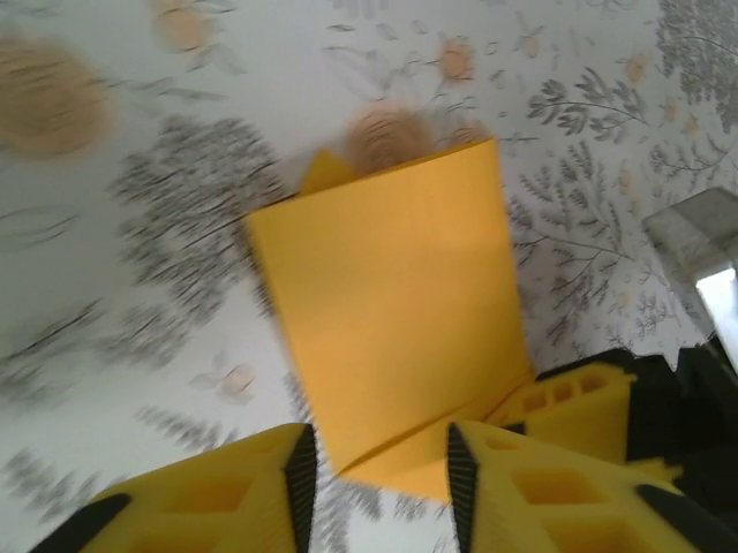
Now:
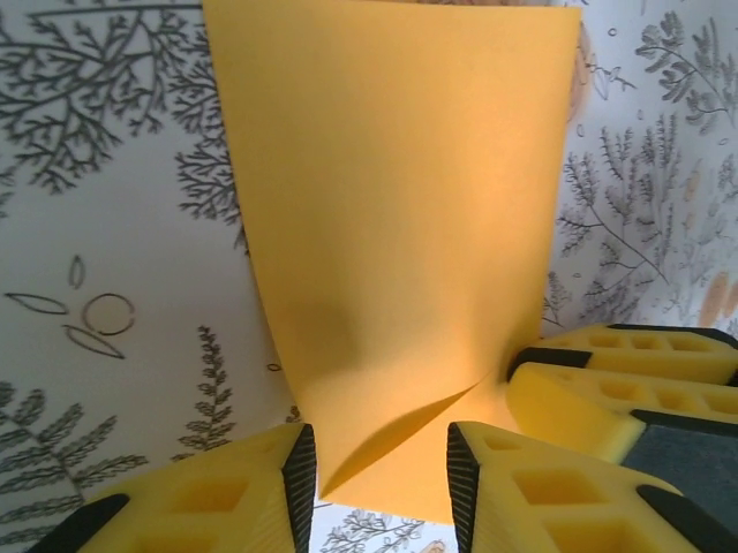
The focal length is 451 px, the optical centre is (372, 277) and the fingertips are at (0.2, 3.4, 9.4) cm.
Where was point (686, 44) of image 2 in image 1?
[571, 92]
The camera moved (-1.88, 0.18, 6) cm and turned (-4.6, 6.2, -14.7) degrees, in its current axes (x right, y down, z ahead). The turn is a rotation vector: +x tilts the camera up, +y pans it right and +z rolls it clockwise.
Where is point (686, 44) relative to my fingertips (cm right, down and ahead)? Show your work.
Match in image 1: (571, 92)
Lens distortion: small
Without the rotation = (571, 92) rotated by (4.6, -6.2, 14.7) degrees = (564, 109)
Shift in x = 564 − 686 = -122 px
Pixels from centre = 564 − 372 = 192 px
Depth = (focal length × move right − pixels from centre × move ahead) ÷ shift = (451 × (-1.88) − 192 × 6) ÷ (-122) = (-847.88 − 1152) ÷ (-122) = -1999.88 ÷ (-122) = 16.4 cm
Right of the camera ≈ 11.6 cm
Down from the camera ≈ -8.6 cm
From the fingertips = (right, down, depth) − fingertips = (11.6, -8.6, 16.4) − (0.2, 3.4, 9.4) = (11.4, -12.0, 7.0) cm
Between the fingers? no
